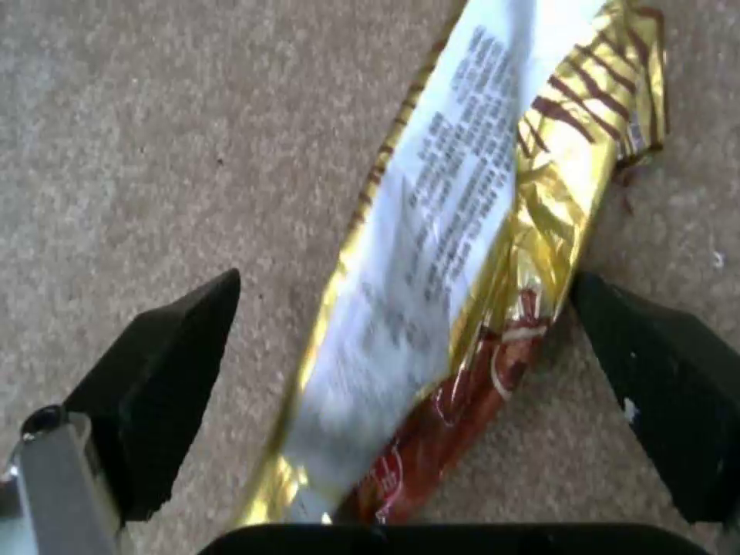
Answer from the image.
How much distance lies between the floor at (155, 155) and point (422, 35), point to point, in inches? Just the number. 4.9
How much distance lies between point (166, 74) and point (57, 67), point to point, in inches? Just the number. 2.5
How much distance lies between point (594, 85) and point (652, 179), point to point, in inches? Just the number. 1.6
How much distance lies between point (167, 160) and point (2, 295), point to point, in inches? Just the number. 3.4
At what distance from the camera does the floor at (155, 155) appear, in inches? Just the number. 6.6
